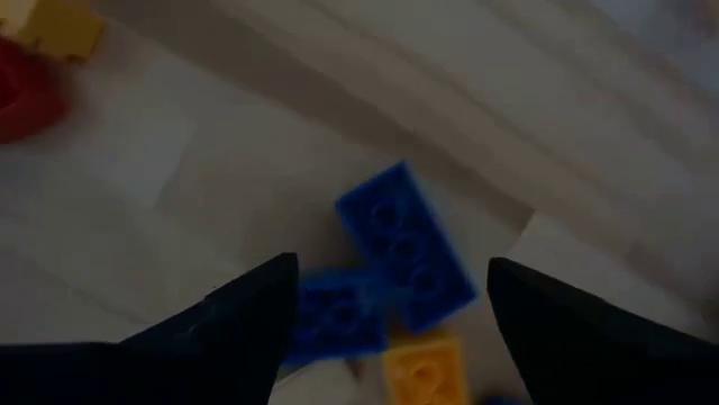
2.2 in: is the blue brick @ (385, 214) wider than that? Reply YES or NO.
NO.
